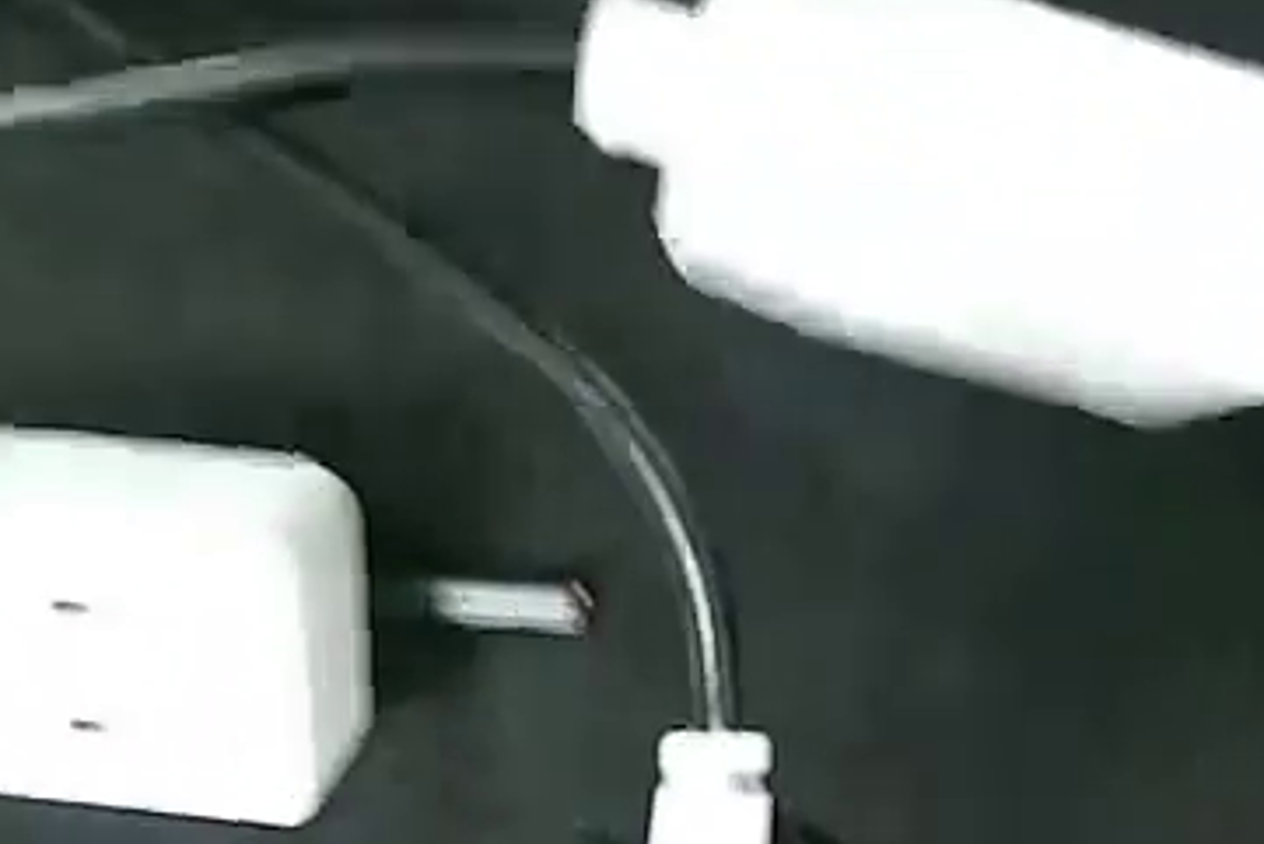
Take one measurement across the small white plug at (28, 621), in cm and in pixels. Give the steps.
Real size ≈ 3.4 cm
Opposite edges: (12, 791), (48, 432)
Apparent size = √((48 - 12)² + (791 - 432)²) = 361 px
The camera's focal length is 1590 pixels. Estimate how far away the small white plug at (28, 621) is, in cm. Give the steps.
Distance = focal length · real size / apparent size = 1590 · 3.4 / 361 = 15.0 cm
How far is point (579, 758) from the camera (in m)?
0.172
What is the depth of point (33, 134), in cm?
15.0
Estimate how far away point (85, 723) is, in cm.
14.7
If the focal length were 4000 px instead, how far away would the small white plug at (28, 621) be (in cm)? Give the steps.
Distance = focal length · real size / apparent size = 4000 · 3.4 / 361 = 37.7 cm
